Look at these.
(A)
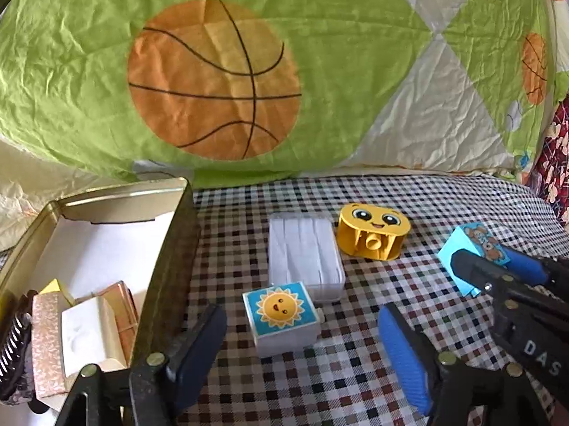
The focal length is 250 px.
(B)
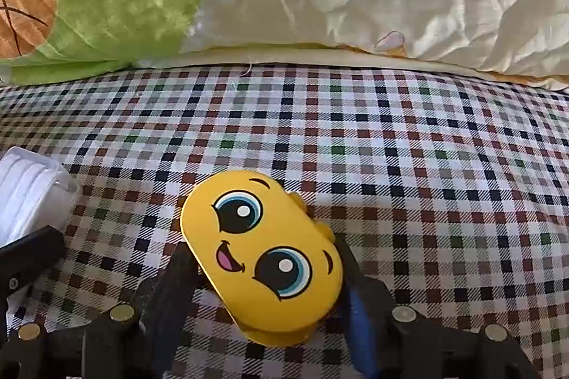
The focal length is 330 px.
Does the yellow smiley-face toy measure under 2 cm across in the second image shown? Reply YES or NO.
NO
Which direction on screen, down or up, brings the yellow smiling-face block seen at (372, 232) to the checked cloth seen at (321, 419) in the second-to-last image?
down
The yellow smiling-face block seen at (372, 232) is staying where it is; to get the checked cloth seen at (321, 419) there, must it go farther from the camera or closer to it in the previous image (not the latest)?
farther
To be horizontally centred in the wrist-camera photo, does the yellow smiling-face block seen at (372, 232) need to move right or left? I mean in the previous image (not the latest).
left
